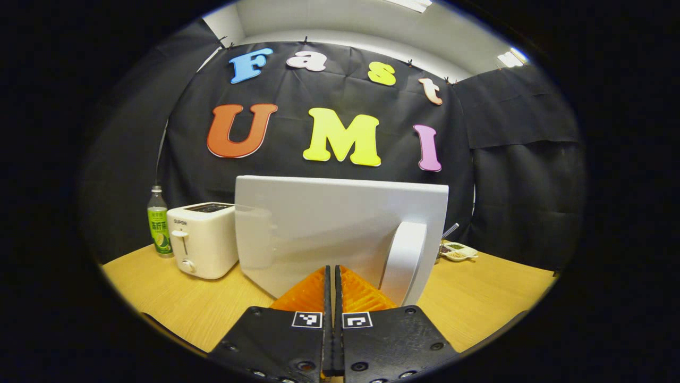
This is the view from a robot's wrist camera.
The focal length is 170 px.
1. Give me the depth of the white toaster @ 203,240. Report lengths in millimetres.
223 millimetres.
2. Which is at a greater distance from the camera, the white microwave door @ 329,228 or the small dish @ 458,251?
The small dish.
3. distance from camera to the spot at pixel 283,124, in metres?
0.629 metres.
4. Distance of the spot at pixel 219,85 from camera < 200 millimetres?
Nope.
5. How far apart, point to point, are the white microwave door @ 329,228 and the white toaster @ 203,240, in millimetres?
247 millimetres.
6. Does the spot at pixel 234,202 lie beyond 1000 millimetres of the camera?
Nope.
